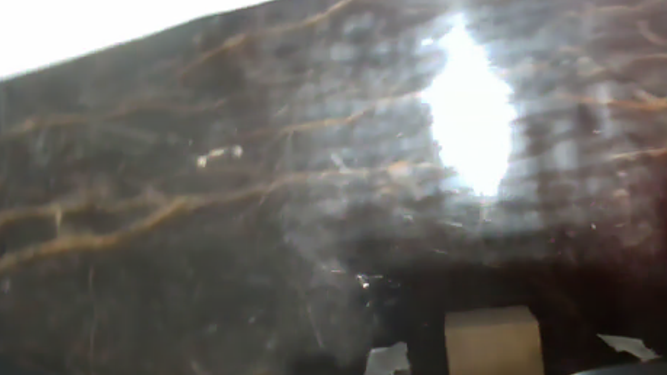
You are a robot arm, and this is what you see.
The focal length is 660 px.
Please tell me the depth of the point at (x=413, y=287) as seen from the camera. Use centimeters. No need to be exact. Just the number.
24
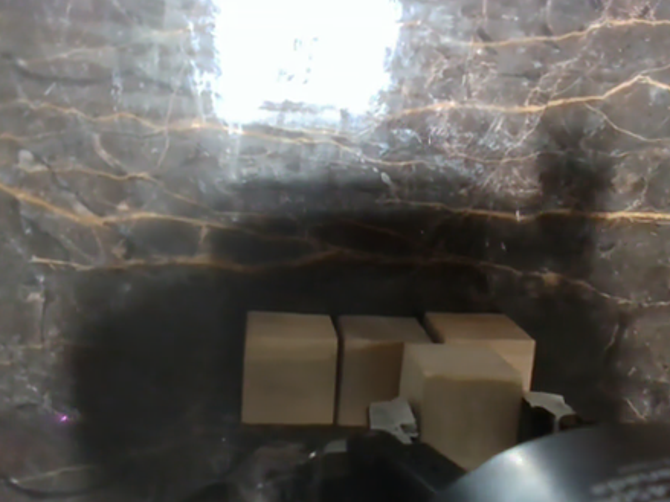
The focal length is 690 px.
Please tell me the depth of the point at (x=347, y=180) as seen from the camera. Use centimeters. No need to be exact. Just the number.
24
